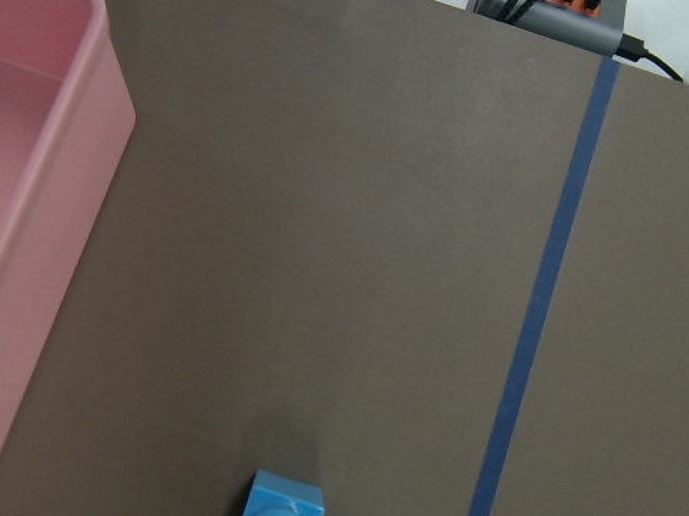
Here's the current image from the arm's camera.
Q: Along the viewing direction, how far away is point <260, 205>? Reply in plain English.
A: Approximately 32.3 cm.
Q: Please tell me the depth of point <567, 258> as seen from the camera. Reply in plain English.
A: Point <567, 258> sits about 33.4 cm away.
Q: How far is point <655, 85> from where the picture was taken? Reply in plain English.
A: About 35.1 cm from the camera.
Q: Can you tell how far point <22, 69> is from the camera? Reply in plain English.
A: Its depth is about 32.1 cm.
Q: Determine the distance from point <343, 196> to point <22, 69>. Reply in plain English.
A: 16.8 cm
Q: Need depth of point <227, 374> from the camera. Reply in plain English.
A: Roughly 31.1 cm from the viewpoint.
